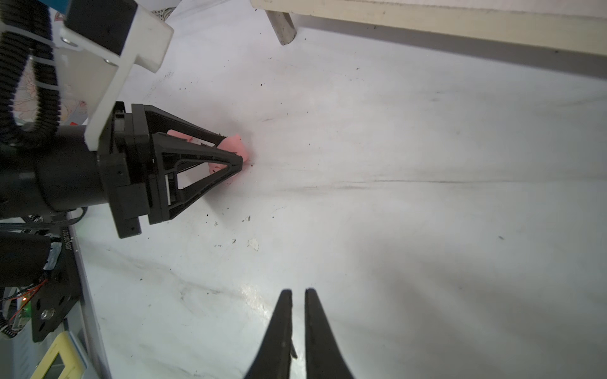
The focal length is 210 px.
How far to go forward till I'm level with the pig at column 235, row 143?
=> ~15.4cm.
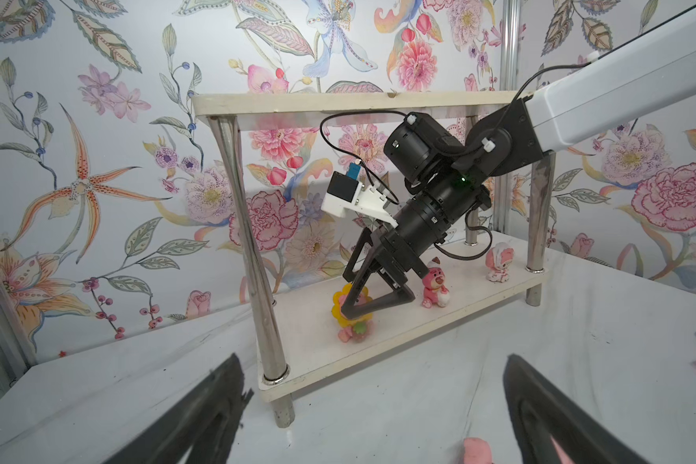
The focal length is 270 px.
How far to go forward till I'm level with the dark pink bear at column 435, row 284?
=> ~25.4cm.
